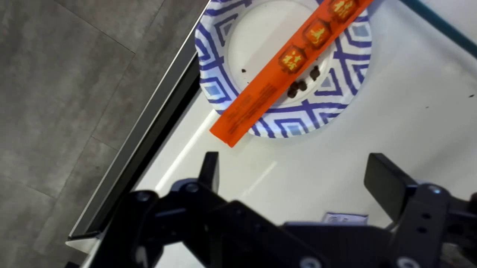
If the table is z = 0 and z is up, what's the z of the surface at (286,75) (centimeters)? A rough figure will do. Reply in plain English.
It's 4 cm up.
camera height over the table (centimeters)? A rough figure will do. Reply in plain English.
It's 27 cm up.
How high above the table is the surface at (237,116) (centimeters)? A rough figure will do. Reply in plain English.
It's 4 cm up.
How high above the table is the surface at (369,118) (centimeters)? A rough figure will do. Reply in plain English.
It's 0 cm up.
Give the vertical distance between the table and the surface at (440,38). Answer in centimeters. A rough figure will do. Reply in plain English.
It's 0 cm up.
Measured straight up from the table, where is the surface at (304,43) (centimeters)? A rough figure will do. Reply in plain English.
It's 4 cm up.
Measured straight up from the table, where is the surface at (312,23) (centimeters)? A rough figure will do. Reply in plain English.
Its height is 4 cm.
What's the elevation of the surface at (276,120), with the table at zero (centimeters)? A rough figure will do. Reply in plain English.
Its height is 3 cm.
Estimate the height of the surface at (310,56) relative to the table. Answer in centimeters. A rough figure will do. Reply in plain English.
Its height is 4 cm.
